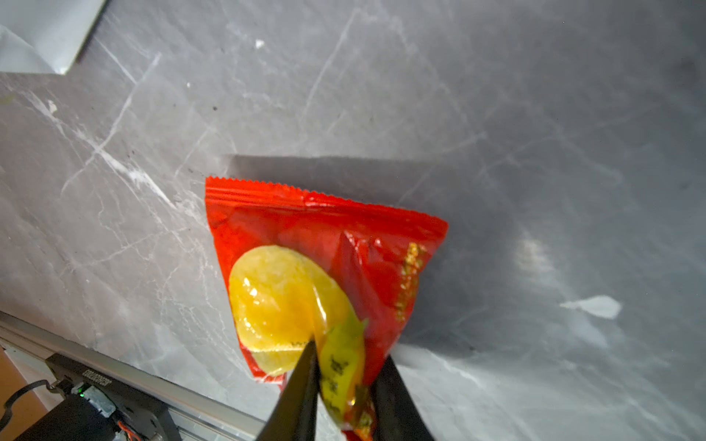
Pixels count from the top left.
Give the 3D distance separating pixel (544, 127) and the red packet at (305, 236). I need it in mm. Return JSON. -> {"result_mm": 70}
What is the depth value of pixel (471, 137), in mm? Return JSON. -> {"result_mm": 69}
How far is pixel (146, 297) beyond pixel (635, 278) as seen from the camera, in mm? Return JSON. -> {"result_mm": 100}
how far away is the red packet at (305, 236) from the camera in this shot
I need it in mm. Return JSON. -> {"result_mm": 78}
